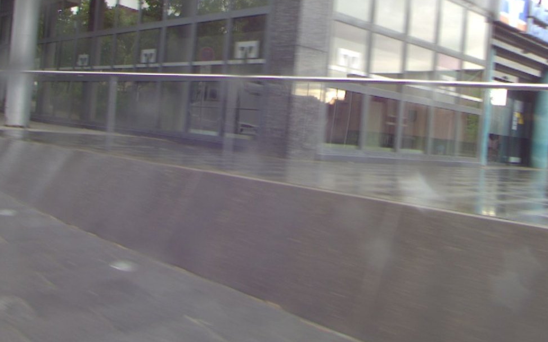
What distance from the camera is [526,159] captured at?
16047 mm

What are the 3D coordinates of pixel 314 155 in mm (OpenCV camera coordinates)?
(605, -229, 8257)

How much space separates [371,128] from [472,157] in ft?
10.7

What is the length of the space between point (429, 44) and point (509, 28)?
10.8 feet

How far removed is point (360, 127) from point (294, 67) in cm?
170

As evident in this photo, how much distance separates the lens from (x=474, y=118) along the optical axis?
1189 cm

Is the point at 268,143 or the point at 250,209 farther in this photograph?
the point at 268,143

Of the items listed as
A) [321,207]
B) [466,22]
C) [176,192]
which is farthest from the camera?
[466,22]

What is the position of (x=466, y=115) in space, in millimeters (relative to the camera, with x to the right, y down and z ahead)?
(4176, -1165, 11950)

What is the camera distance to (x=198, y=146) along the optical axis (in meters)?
9.37

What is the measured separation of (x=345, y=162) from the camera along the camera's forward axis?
345 inches

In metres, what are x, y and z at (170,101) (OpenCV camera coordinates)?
(-1.99, -1.29, 10.61)

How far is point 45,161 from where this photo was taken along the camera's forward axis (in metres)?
6.60

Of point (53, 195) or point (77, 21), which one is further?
point (77, 21)

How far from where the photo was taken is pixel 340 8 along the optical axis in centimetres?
831

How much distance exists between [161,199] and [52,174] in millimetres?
1846

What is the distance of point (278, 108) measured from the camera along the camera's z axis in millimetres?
8079

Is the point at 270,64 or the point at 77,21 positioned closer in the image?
the point at 270,64

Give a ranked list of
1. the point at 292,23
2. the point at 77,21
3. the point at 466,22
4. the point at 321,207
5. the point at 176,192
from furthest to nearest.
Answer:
the point at 77,21
the point at 466,22
the point at 292,23
the point at 176,192
the point at 321,207

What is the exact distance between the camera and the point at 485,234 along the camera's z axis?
3.68 metres

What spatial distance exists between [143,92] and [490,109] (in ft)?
26.1

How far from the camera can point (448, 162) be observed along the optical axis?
10909mm

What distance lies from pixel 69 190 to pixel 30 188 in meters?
0.68
